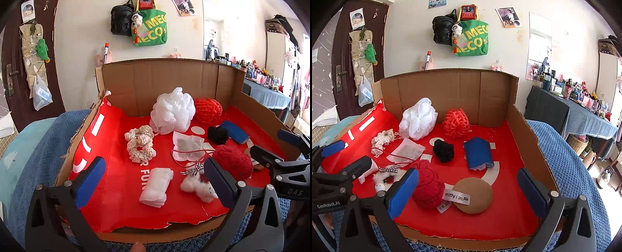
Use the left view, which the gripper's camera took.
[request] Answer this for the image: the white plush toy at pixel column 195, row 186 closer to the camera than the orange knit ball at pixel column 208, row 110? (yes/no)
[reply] yes
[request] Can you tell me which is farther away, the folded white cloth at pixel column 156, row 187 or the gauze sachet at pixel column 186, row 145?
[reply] the gauze sachet
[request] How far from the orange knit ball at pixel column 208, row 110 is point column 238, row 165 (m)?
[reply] ~0.136 meters
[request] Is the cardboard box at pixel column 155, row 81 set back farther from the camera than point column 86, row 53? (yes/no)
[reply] no
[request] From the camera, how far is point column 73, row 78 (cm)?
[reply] ~108.2 centimeters
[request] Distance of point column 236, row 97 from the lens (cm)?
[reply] ~27.6 centimeters
